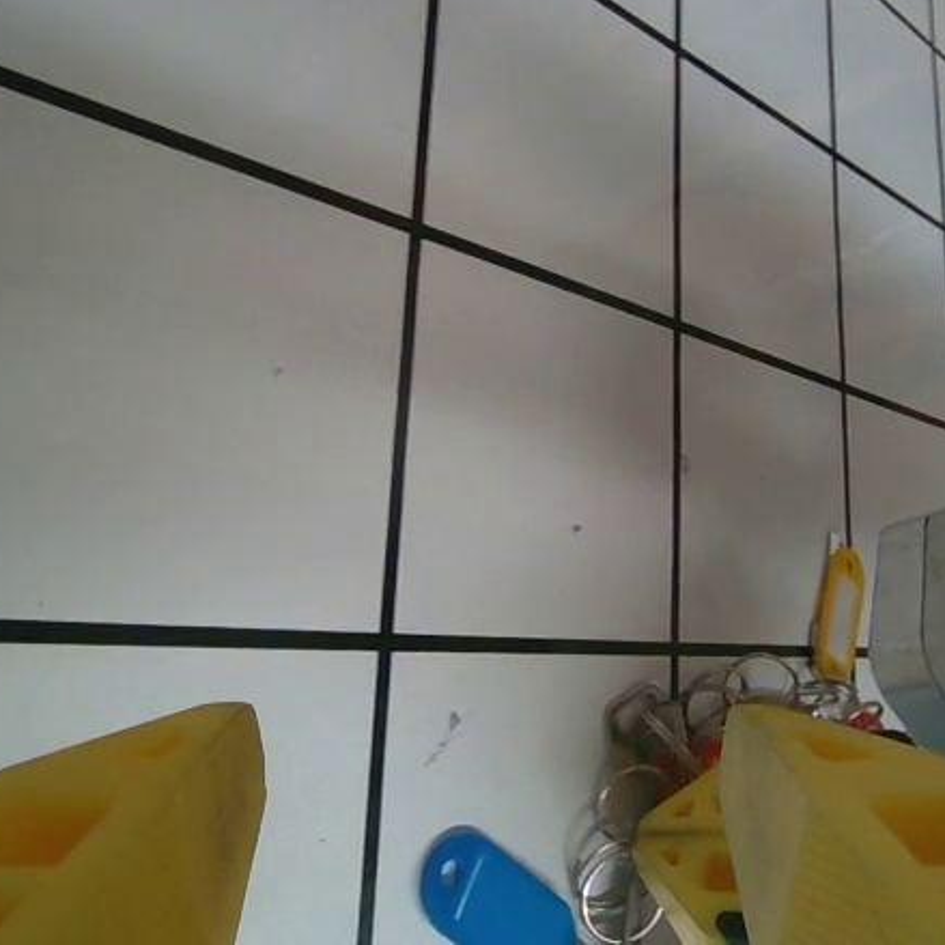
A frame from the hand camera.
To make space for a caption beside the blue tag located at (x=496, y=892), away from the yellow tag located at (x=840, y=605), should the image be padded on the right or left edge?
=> left
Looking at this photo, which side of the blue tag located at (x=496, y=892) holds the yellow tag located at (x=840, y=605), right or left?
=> right
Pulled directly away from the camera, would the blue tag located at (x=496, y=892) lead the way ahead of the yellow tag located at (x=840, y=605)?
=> no
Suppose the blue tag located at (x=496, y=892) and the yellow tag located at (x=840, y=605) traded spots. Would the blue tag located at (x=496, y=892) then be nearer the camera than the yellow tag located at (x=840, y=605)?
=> no
